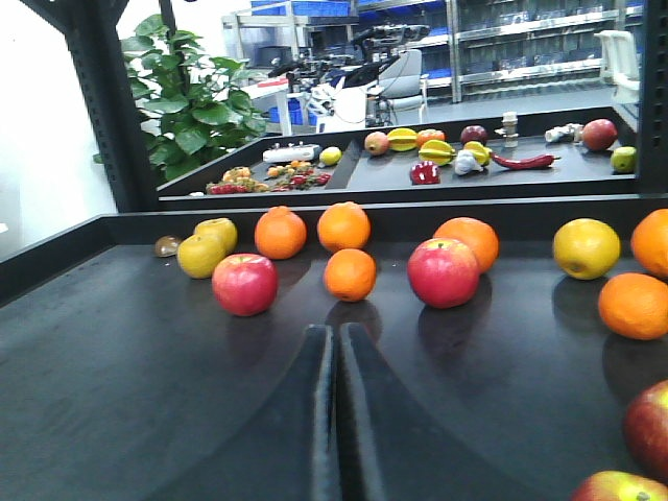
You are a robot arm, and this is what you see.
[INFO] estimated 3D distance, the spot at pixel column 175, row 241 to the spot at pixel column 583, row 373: 80.2 cm
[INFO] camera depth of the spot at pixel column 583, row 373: 54.3 cm
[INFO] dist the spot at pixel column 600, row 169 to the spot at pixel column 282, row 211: 75.4 cm
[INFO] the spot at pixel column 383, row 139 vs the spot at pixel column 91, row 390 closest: The spot at pixel column 91, row 390
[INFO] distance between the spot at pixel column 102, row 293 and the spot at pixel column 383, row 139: 99.2 cm
